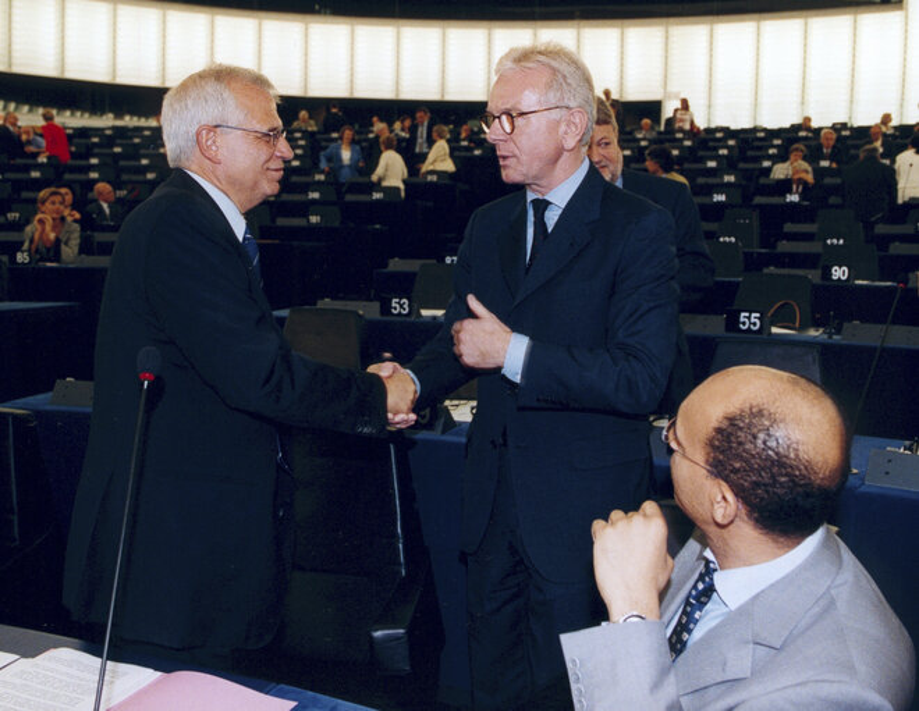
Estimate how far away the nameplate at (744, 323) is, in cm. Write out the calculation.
Opposite edges: (725, 320), (768, 323)
Physical size ≈ 18.4 cm
Size in pixels = √((768 − 725)² + (323 − 320)²) = 43 px
Focal length ≈ 930 px
Distance = focal length × physical size ÷ size in pixels = 930 × 18.4 ÷ 43 = 398.0 cm
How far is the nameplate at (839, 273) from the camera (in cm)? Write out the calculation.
Opposite edges: (820, 273), (853, 273)
Physical size ≈ 17.7 cm
Size in pixels = 853 − 820 = 33 px
Distance = focal length × physical size ÷ size in pixels = 930 × 17.7 ÷ 33 = 498.8 cm
